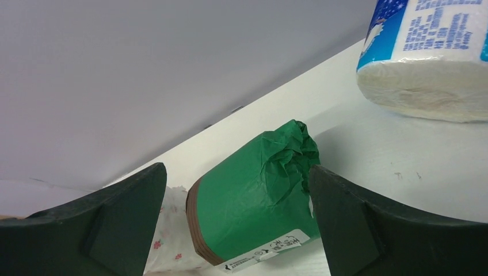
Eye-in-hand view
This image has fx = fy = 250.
If the white roll at x=422, y=66 were dragged vertically to the bottom of the photo, would the bottom-left quarter contain it?
no
Of two statements, 'the white roll at x=422, y=66 is left of the centre' and 'the white roll at x=422, y=66 is right of the centre', which is false, the first or the second?
the first
